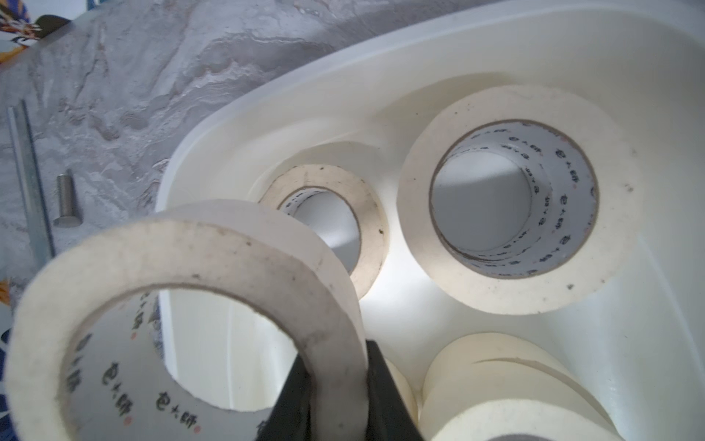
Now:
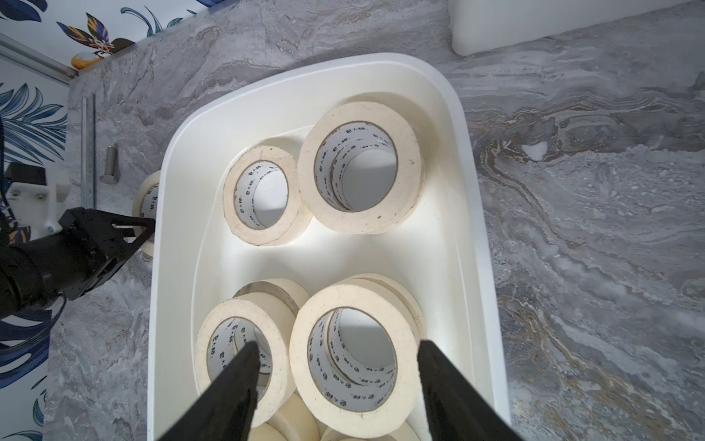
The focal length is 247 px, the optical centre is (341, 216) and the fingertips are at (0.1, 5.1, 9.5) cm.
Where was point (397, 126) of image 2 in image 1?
[589, 126]
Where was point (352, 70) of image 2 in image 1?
[493, 28]
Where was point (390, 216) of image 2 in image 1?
[592, 285]
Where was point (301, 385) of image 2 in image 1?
out of view
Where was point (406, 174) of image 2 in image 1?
[618, 211]
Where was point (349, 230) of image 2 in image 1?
[511, 310]
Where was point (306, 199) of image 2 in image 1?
[416, 254]
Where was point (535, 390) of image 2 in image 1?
out of view
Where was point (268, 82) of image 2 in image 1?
[331, 65]
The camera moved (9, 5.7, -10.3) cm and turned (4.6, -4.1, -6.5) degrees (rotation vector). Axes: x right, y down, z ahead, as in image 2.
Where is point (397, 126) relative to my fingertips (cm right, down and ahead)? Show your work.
Same point in image 1: (589, 126)
Lens distortion: small
Without the rotation = (589, 126) rotated by (-4.6, 4.1, 6.5) degrees = (629, 173)
Parallax in x = 629 - 397 = 232 px
Pixels from centre = 629 - 341 = 288 px
Depth = (focal length * move right - pixels from centre * move ahead) / parallax = (247 * 9 - 288 * (-10.3)) / 232 = (2223 - (-2966.4)) / 232 = 5189.4 / 232 = 22.4 cm
Right of the camera ≈ 5.1 cm
Down from the camera ≈ -7.6 cm
From the fingertips = (right, down, depth) - fingertips = (5.1, -7.6, 22.4) - (0.1, 5.1, 9.5) = (5.0, -12.7, 12.9) cm
Between the fingers? no
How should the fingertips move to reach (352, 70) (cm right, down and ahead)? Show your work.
Same point in image 1: (493, 28)
Lens distortion: small
Without the rotation = (493, 28) rotated by (-4.6, 4.1, 6.5) degrees = (529, 68)
Parallax in x = 529 - 352 = 177 px
Pixels from centre = 529 - 341 = 188 px
Depth = (focal length * move right - pixels from centre * move ahead) / parallax = (247 * 9 - 188 * (-10.3)) / 177 = (2223 - (-1936.4)) / 177 = 4159.4 / 177 = 23.5 cm
Right of the camera ≈ 1.1 cm
Down from the camera ≈ -12.9 cm
From the fingertips = (right, down, depth) - fingertips = (1.1, -12.9, 23.5) - (0.1, 5.1, 9.5) = (1.0, -18.0, 14.0) cm
Between the fingers? no
